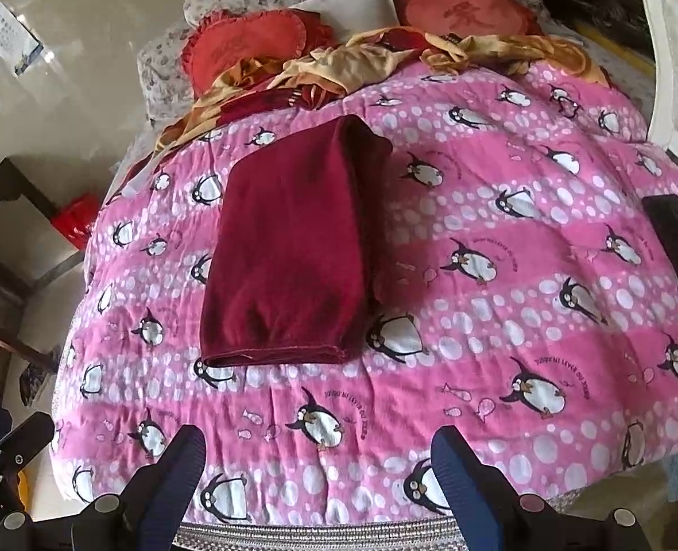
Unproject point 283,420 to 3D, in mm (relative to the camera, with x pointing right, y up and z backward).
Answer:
(-49, -129, -294)

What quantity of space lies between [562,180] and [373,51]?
394 millimetres

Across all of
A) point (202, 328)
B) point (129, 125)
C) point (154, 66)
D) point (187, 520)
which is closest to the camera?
point (187, 520)

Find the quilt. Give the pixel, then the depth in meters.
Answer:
[512,276], 0.308 meters

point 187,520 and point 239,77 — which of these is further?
point 239,77

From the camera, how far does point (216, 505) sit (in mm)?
253

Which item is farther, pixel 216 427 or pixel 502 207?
pixel 502 207

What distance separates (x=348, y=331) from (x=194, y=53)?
947 mm

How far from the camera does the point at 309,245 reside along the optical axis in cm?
34.6

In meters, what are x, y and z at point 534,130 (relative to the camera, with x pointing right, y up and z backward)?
(0.259, 0.205, -0.395)

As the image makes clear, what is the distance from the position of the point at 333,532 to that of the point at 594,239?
1.262ft

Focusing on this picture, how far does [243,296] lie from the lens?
345 mm

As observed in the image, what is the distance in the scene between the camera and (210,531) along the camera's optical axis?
24.3 cm

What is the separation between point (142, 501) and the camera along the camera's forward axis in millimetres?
64

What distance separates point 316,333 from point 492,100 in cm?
41.3

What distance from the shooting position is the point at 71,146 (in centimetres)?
120.0

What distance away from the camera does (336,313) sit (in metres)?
0.30

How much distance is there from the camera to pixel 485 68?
0.52 m
